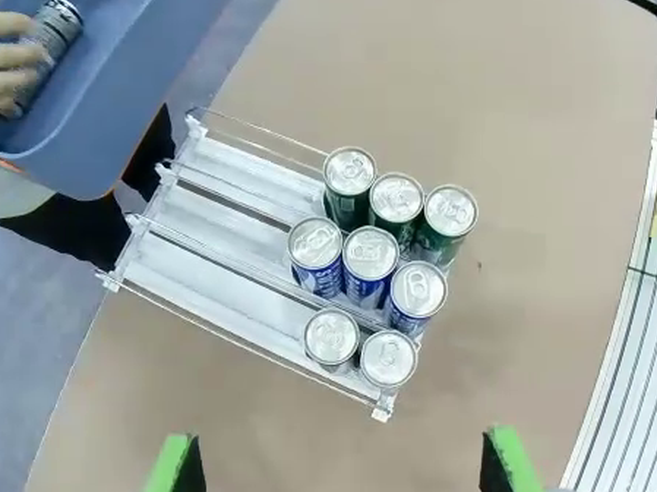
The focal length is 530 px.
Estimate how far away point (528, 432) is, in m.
0.57
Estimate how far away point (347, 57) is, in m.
0.70
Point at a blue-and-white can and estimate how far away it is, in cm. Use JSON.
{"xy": [420, 287], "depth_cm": 47.0}
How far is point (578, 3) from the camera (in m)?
0.73
